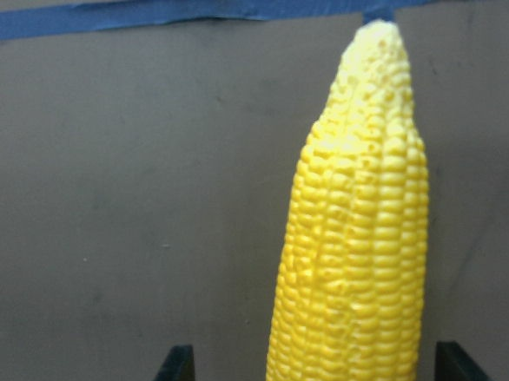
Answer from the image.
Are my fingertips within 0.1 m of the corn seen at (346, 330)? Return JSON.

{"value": true}

